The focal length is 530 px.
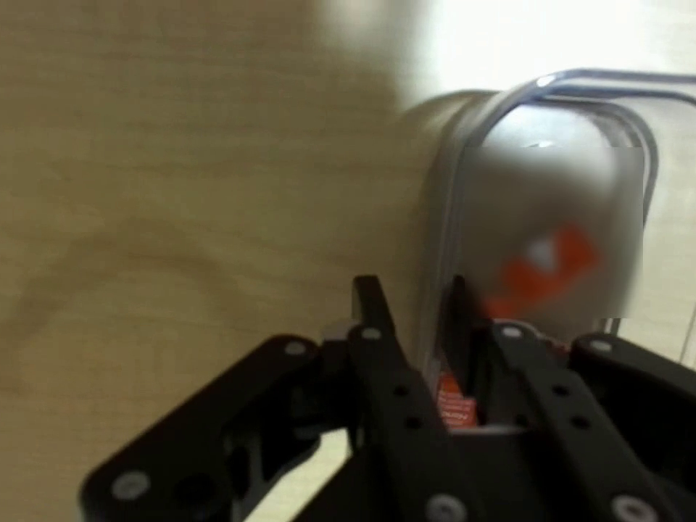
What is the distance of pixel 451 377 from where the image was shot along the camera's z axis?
20.5 cm

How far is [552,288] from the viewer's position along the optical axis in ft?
0.63

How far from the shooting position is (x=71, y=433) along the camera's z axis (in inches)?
8.27

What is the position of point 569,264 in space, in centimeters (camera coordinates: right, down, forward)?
(7.6, 0.1, 18.9)

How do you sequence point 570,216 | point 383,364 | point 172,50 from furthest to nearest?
1. point 570,216
2. point 172,50
3. point 383,364

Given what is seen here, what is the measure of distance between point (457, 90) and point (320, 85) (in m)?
0.04

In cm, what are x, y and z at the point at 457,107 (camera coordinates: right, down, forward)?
(3.6, -5.1, 17.8)

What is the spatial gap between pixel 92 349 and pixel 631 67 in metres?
0.21

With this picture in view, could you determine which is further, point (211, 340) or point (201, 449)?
point (211, 340)

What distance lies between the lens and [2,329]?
19.5 cm

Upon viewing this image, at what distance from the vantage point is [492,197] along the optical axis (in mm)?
187

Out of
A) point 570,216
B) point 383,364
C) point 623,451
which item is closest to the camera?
point 623,451

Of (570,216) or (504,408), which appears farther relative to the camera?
(570,216)

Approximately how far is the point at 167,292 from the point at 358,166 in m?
0.08

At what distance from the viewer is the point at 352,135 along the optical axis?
0.588 ft

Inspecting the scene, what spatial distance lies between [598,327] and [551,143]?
0.07 metres

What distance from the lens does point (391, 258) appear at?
193 mm

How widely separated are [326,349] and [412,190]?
76 mm

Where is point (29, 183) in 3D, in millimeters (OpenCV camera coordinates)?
(-111, -27, 179)

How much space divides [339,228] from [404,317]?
4.2 cm

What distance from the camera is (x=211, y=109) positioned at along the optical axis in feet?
0.57

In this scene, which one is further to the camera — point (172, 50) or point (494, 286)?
point (494, 286)

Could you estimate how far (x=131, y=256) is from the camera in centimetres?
18.9
